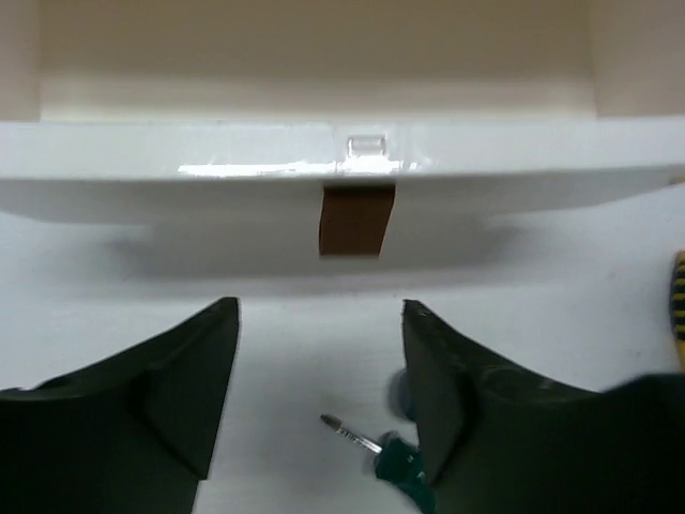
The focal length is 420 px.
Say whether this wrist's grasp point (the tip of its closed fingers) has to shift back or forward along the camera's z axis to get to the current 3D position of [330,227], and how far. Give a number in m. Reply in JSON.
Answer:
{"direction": "back", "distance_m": 0.029}

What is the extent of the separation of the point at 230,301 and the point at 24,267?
167mm

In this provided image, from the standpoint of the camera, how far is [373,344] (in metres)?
0.25

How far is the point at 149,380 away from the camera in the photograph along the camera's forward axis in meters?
0.08

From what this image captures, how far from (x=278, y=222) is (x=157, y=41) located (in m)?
0.11

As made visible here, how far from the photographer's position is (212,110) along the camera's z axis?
17.0cm

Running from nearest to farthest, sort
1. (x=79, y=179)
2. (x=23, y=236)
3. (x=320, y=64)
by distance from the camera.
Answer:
(x=79, y=179) → (x=320, y=64) → (x=23, y=236)

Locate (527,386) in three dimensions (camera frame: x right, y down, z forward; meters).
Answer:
(0.034, 0.022, 0.073)

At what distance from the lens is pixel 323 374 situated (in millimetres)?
246

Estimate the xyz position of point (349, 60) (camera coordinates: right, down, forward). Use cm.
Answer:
(0.6, -8.3, 17.3)

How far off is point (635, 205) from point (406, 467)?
0.726 feet

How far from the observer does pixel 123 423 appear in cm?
7.2

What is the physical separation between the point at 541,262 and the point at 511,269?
0.02m

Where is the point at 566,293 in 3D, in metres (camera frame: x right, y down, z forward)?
(0.146, 0.021, 0.263)

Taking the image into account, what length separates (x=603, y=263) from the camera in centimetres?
26.7

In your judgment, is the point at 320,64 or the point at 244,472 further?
the point at 244,472

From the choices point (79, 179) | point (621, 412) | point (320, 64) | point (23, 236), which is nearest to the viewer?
point (621, 412)

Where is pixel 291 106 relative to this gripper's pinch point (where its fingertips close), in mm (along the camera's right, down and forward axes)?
(-12, -80, 23)

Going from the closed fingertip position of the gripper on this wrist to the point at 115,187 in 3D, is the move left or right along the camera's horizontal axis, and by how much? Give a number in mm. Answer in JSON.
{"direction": "left", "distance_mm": 50}

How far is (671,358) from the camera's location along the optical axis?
26.6cm

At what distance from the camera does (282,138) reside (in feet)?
0.34

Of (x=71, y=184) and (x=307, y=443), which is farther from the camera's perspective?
(x=307, y=443)

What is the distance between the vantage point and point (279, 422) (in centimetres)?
24.2

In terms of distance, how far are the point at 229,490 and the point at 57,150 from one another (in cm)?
20.9

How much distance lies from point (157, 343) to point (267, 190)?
1.85 inches

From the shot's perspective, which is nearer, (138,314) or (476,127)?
(476,127)

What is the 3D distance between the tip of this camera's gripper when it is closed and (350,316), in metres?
0.10
